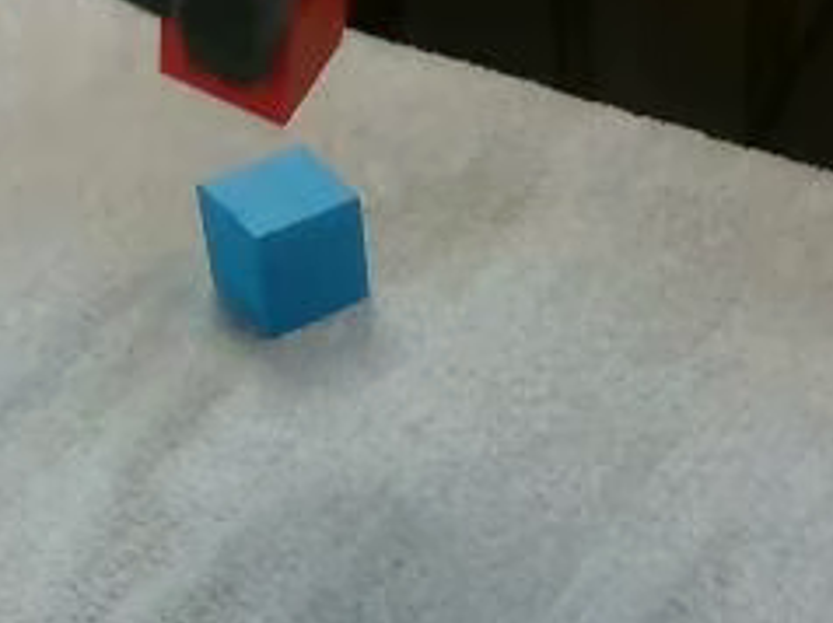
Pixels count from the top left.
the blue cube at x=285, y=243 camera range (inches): 22.1
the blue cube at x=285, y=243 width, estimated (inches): 1.7
